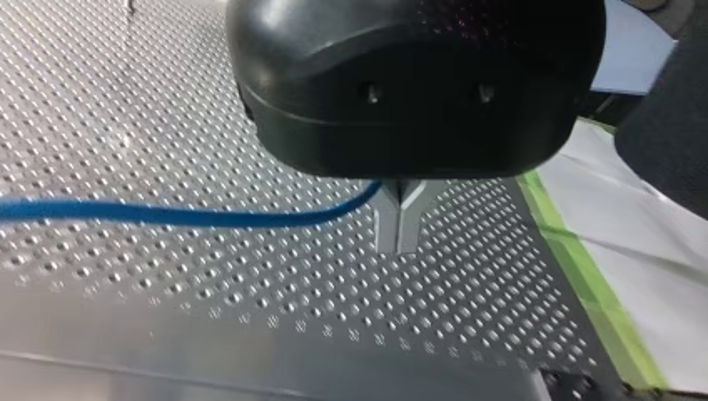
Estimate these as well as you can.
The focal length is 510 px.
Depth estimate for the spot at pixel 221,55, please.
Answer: Roughly 683 millimeters
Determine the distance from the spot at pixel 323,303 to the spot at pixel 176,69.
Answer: Roughly 384 millimeters
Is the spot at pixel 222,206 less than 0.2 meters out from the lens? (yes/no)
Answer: No
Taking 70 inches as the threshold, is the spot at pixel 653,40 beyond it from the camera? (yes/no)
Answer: No
